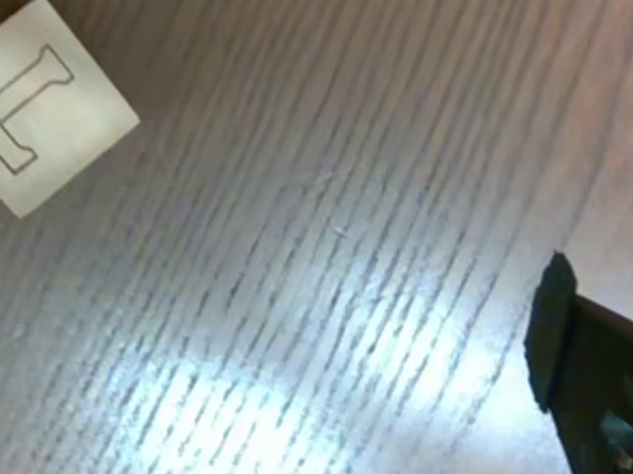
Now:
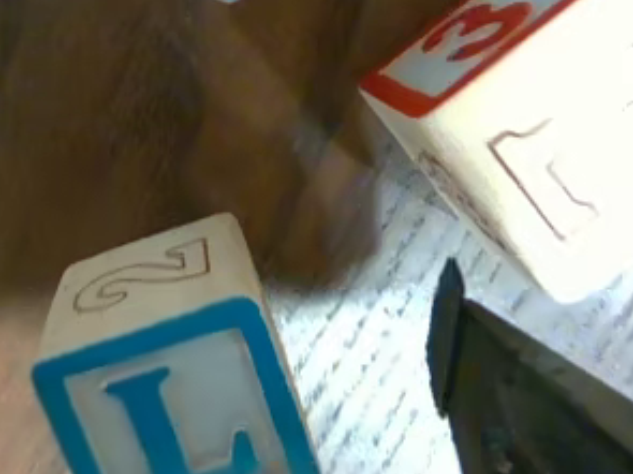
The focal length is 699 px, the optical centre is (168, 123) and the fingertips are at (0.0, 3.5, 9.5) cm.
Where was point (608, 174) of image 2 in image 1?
[40, 129]
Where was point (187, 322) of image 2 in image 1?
out of view
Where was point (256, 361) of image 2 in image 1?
out of view
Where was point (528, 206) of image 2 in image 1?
out of view
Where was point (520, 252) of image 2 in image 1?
out of view
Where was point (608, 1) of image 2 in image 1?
[27, 19]
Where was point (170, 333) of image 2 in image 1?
out of view
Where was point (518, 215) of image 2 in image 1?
out of view
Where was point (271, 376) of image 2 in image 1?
out of view
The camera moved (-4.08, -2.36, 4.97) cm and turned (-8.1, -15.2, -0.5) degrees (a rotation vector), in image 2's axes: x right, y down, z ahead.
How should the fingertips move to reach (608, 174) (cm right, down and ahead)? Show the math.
Same point in image 1: (40, 129)
Lens distortion: small
Without the rotation = (40, 129) rotated by (8.1, 15.2, 0.5) degrees = (227, 29)
Disparity in x = 227 - 608 = -381 px
Pixels from centre = 227 - 168 = 59 px
Depth = (focal length × move right - pixels from centre × move ahead) / disparity = (699 × (-4.08) - 59 × 4.97) / (-381) = (-2851.92 - 293.23) / (-381) = -3145.15 / (-381) = 8.3 cm
Right of the camera = (x - centre x) × depth / focal length = (608 - 168) × 8.3 / 699 = 5.2 cm
Down from the camera = (y - centre y) × depth / focal length = (174 - 123) × 8.3 / 699 = 0.6 cm
Offset = (right, down, depth) - fingertips = (5.2, 0.6, 8.3) - (0.0, 3.5, 9.5) = (5.2, -2.9, -1.2) cm
If I closed now, would that point be between the fingertips? no
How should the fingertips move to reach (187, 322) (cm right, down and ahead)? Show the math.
Same point in image 1: out of view, so can't triangulate
Depth by eye ≈ 8.5 cm
Right of the camera = (x - centre x) × depth / focal length = (187 - 168) × 8.5 / 699 = 0.2 cm
Down from the camera = (y - centre y) × depth / focal length = (322 - 123) × 8.5 / 699 = 2.4 cm
Offset = (right, down, depth) - fingertips = (0.2, 2.4, 8.5) - (0.0, 3.5, 9.5) = (0.2, -1.1, -1.0) cm
If I closed now, would that point be between the fingertips? maybe
